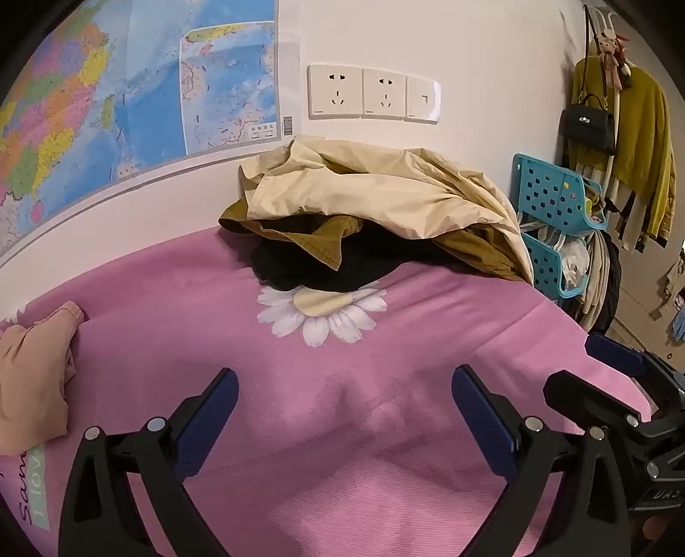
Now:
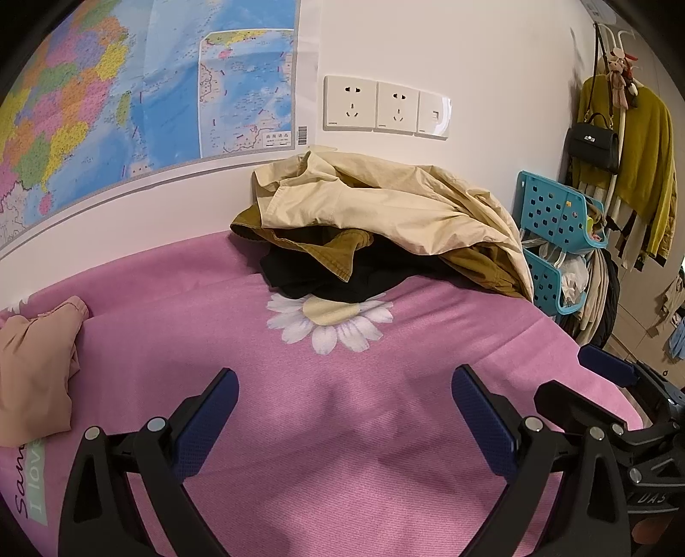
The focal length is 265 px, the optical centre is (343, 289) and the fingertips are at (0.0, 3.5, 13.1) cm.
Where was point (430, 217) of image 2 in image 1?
[421, 201]
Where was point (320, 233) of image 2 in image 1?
[308, 222]
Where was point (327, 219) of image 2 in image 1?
[313, 206]
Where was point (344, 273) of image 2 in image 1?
[333, 261]
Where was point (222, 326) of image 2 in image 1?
[215, 323]
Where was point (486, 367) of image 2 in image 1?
[488, 354]
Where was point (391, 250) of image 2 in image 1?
[383, 237]
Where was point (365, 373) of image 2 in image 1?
[359, 366]
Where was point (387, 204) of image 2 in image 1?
[376, 189]
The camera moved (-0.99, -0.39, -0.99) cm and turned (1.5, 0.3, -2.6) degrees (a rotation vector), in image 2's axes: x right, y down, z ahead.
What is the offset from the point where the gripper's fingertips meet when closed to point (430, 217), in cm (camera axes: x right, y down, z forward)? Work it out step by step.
Same point in image 1: (421, 201)
Lens distortion: small
With the camera's turn undone = (421, 201) rotated by (-1.5, -0.3, 2.6) degrees = (423, 212)
Shift in x = 423 - 430 = -7 px, too small to triangulate
Depth: about 28.8 cm
Right of the camera: about 10.1 cm
Down from the camera: about -8.4 cm
From the fingertips = (right, down, depth) - fingertips = (10.1, -8.4, 28.8) - (0.0, 3.5, 13.1) = (10.1, -11.9, 15.7) cm
If I closed now, would that point be between the fingertips? no
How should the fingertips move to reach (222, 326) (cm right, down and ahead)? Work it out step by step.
Same point in image 1: (215, 323)
Lens distortion: too large to triangulate
Depth: about 27.8 cm
Right of the camera: about -13.7 cm
Down from the camera: about 4.2 cm
From the fingertips = (right, down, depth) - fingertips = (-13.7, 4.2, 27.8) - (0.0, 3.5, 13.1) = (-13.7, 0.7, 14.7) cm
If I closed now, would that point be between the fingertips? no
